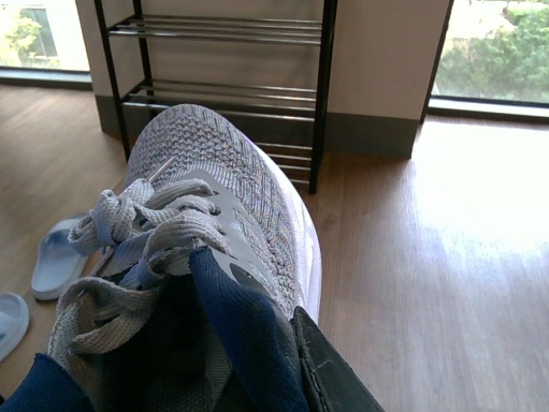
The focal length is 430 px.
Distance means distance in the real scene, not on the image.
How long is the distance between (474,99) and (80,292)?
5.295 feet

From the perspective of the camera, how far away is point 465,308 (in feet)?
2.549

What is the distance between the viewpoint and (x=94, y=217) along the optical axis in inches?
5.28

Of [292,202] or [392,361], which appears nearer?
[292,202]

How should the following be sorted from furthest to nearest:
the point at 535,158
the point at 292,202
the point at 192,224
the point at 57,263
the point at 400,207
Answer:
the point at 535,158 → the point at 400,207 → the point at 57,263 → the point at 292,202 → the point at 192,224

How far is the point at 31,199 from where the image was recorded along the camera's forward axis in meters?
1.032

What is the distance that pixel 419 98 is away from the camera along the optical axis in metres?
1.133

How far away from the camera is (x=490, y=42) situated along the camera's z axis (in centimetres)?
139.9

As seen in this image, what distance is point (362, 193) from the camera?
108.7 centimetres

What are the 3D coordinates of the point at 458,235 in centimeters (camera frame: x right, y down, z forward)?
(40.0, 6.5, 95.4)

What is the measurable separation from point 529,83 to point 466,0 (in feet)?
1.126

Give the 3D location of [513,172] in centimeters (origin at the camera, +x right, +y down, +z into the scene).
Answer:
(65.1, -9.2, 120.9)

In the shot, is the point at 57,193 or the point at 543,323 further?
the point at 57,193

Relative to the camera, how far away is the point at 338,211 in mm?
1012

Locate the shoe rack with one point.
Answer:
(218, 70)

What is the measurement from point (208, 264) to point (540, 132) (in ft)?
5.331

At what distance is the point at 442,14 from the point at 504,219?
1.616 ft

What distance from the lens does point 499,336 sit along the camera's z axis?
72.8cm
